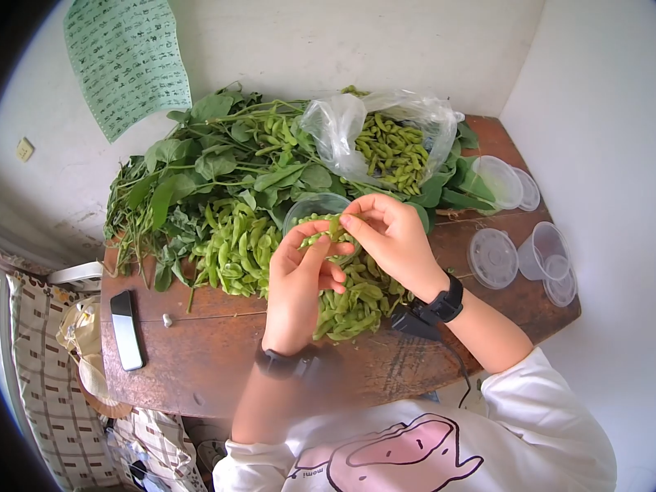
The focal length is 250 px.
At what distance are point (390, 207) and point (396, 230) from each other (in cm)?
2.8

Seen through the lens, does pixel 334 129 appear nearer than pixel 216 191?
Yes

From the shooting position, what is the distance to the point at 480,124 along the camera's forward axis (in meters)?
0.539

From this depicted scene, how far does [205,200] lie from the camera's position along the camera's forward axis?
45.4 centimetres

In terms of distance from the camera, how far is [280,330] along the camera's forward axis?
0.246 metres

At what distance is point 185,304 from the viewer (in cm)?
39.2

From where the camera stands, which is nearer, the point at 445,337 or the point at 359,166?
the point at 445,337

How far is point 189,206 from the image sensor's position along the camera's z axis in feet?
1.341

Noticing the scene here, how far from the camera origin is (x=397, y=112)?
45.7 centimetres

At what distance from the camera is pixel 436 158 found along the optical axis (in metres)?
0.418

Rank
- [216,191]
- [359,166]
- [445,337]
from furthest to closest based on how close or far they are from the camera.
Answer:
1. [216,191]
2. [359,166]
3. [445,337]

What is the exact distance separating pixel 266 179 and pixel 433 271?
27.8 cm

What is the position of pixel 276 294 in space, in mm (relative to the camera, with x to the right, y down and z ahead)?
(-55, 51, 258)

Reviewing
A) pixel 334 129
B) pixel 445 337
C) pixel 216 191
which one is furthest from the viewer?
pixel 216 191

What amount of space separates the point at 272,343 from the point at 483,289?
0.372 m

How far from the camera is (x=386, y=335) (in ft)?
1.216

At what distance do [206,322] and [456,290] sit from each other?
0.390 meters

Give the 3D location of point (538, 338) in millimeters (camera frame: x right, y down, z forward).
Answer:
(403, 186, 337)

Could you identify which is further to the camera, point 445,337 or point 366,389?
point 366,389

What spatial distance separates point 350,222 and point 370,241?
36 mm

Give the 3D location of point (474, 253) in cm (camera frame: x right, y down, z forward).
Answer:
(26.4, 1.5, 40.3)

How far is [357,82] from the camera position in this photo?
46.0cm

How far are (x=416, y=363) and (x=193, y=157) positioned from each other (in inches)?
20.16
